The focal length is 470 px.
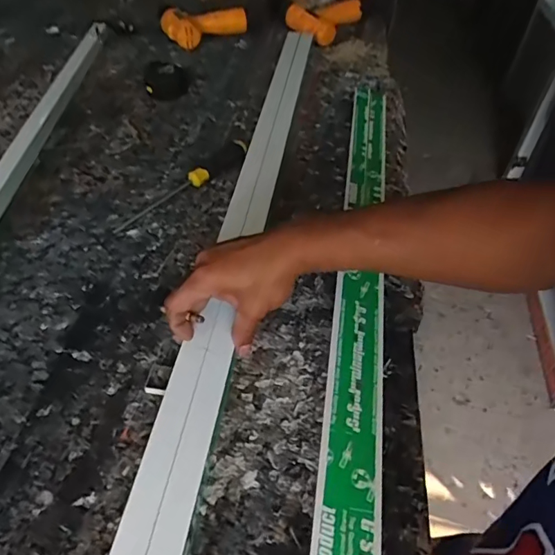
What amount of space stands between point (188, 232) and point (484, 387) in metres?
1.270

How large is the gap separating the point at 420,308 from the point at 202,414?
10.88 inches

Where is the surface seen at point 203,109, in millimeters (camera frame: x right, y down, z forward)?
(-123, -280, 789)

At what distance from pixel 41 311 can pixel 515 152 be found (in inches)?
76.01

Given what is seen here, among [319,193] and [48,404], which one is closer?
[48,404]

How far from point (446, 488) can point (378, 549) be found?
1.097 meters

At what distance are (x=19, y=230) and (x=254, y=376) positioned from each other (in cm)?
35.9

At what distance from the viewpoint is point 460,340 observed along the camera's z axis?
160.5 centimetres

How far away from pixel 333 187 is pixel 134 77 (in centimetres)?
46.7

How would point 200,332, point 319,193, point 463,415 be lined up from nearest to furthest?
point 200,332, point 319,193, point 463,415

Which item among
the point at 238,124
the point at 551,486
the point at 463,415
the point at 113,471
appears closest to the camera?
the point at 551,486

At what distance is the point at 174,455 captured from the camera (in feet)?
1.244

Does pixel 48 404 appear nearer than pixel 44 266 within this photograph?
Yes

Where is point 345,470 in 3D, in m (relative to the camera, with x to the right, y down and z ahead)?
(0.055, 0.155, 0.378)

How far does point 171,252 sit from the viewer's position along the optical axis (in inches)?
22.59

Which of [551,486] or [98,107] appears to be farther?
[98,107]

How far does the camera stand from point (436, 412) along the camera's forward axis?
4.681ft

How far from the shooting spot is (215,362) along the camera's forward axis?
0.444m

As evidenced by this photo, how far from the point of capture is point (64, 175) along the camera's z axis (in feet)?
2.206

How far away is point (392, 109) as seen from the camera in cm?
82.4

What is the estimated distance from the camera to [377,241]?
1.267 feet

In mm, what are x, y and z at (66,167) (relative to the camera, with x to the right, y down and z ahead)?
(-307, -160, 686)

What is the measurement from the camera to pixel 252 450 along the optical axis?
1.354ft
